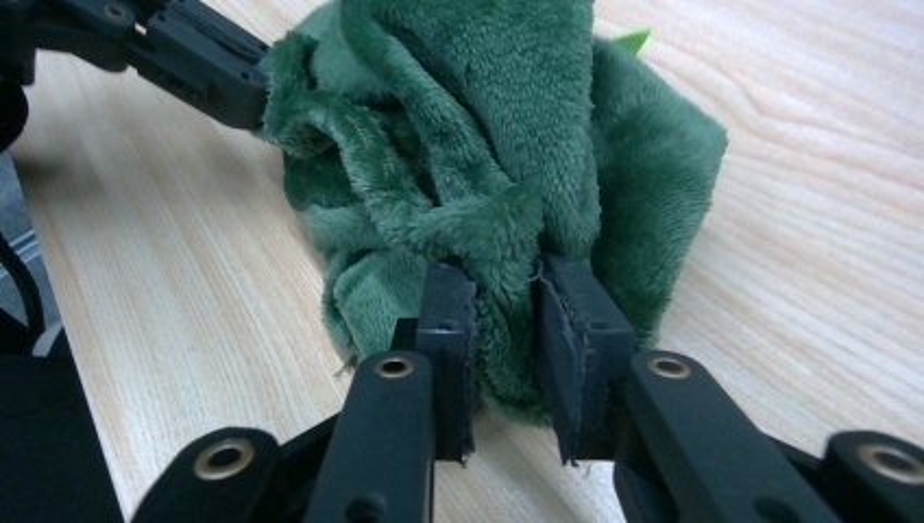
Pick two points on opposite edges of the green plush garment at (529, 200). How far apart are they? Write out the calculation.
Real span ≈ 12.2 cm
Opposite edges: (269, 104), (684, 258)
Apparent span = √((684 - 269)² + (258 - 104)²) = 443 px
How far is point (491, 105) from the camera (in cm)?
10.4
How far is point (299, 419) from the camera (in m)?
0.14
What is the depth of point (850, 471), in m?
0.05
